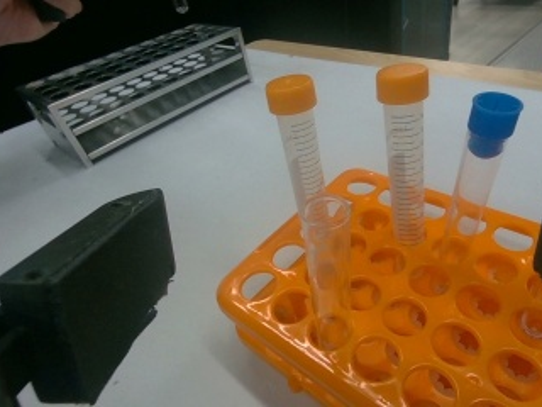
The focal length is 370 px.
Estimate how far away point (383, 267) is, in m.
0.185
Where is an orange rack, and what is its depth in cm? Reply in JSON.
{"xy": [468, 338], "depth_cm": 14.7}
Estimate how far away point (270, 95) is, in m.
0.154
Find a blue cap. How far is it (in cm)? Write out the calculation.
Position in the image: (497, 107)
Opposite edges: (486, 156), (500, 93)
Apparent size = sqrt((500 - 486)**2 + (156 - 93)**2) = 65 px
True size ~ 2.2 cm
Depth = focal length * true size / apparent size = 370 * 2.2 / 65 = 12.5 cm
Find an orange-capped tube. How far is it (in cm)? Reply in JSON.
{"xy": [402, 80], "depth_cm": 14.2}
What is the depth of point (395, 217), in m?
0.184
